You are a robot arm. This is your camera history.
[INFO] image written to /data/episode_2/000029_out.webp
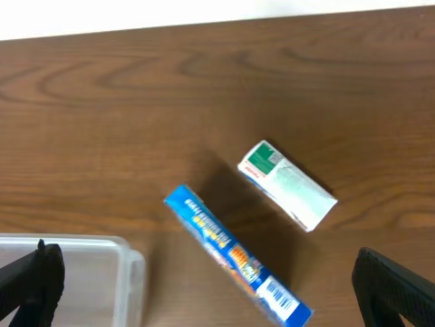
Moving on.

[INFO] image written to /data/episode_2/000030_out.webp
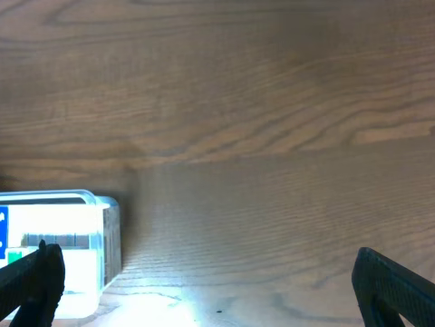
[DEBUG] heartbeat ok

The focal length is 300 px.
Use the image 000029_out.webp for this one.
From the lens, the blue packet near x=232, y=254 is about 27.3 centimeters away.
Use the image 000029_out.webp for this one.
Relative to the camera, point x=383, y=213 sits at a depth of 37.5 centimeters.
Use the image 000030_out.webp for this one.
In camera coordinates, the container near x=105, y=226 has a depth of 35.6 centimeters.
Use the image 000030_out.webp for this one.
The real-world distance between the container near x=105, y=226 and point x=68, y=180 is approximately 10.9 centimeters.
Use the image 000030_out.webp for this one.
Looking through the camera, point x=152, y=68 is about 41.8 centimeters away.
